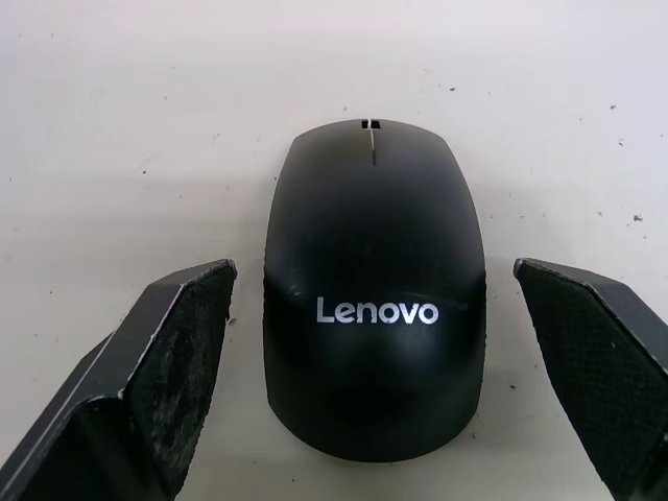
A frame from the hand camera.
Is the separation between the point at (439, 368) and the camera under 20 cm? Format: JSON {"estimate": true}
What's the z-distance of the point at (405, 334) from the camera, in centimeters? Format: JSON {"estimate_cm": 8.5}
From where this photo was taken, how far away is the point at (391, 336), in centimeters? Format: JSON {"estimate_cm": 8.5}
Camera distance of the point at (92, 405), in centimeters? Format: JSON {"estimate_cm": 5.3}
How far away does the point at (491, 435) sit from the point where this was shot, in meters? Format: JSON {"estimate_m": 0.091}
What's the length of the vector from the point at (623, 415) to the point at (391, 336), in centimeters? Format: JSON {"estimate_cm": 4.1}
